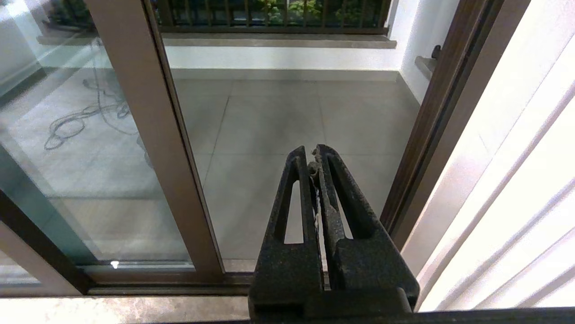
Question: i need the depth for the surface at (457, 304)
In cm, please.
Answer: Roughly 69.7 centimetres.

